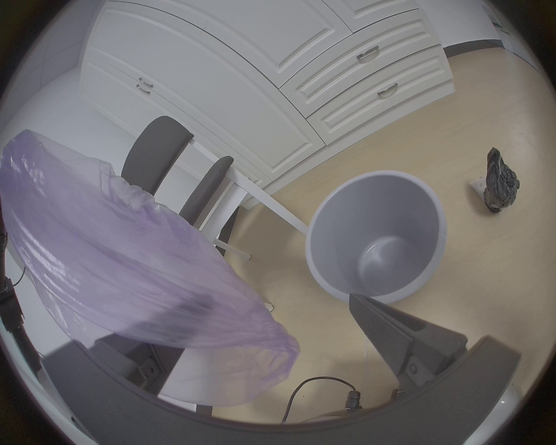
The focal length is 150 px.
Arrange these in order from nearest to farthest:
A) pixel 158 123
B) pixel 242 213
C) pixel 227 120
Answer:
1. pixel 158 123
2. pixel 227 120
3. pixel 242 213

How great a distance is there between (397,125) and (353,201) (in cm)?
62.1

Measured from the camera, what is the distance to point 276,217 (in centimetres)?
87.9

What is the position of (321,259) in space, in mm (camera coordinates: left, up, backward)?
(-82, -69, -277)

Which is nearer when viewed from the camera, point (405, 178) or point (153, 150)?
point (405, 178)

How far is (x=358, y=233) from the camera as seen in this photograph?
355mm

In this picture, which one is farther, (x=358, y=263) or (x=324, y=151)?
(x=324, y=151)

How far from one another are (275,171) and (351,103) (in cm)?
55.3

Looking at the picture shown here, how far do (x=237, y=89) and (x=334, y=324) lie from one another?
963mm

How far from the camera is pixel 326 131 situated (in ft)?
2.15

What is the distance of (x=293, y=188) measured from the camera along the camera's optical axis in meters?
0.90

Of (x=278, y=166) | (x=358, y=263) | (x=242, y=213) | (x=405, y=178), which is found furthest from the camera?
(x=242, y=213)

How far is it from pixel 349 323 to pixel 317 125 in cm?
79.7

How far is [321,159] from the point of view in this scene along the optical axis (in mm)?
799

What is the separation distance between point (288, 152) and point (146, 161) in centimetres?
69.3

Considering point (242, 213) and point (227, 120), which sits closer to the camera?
point (227, 120)

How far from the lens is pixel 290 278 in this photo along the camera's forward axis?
573mm

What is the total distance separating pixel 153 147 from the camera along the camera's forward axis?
0.46m

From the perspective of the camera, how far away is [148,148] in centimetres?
45.4

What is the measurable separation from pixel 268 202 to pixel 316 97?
54.8 centimetres

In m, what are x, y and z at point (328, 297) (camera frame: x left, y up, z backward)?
(-0.156, -0.231, -0.422)

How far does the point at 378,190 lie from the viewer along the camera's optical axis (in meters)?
0.26

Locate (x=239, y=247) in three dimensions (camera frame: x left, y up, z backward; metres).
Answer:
(0.270, -0.171, -1.028)
